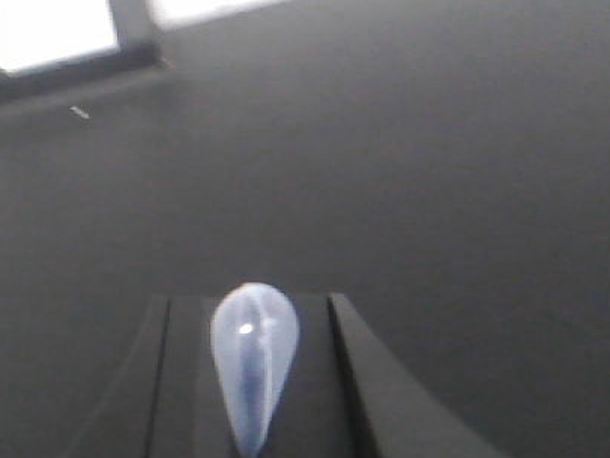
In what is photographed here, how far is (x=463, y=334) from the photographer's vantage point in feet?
0.944

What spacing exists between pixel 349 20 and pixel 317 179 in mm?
210

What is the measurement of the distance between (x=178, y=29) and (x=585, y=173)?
1.186 feet

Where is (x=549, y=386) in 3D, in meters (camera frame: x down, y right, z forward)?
(0.052, 0.081, 0.264)

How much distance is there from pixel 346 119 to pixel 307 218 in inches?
3.77

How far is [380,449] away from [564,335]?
0.215 metres

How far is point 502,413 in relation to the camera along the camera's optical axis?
258mm

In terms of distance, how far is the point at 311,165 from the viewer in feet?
1.311

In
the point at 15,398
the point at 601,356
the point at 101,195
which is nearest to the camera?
the point at 601,356

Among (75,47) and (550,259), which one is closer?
(550,259)

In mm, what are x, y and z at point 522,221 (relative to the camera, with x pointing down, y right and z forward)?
(-4, 94, 335)

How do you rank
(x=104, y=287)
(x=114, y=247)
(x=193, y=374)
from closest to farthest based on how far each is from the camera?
(x=193, y=374) < (x=104, y=287) < (x=114, y=247)

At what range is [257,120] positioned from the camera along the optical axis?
45.1 cm

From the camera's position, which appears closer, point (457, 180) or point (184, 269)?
point (184, 269)

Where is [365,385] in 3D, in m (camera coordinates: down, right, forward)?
(0.019, 0.007, 0.093)

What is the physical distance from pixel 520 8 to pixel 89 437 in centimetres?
50.0

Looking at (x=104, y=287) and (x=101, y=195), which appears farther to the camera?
(x=101, y=195)

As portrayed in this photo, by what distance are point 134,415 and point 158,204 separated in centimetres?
31.0

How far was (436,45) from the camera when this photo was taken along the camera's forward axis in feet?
1.620

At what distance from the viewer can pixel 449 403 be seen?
0.264 metres

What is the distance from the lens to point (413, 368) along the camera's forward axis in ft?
0.912

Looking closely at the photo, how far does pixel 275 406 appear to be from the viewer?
0.290 feet

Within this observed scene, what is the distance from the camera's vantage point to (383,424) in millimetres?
87
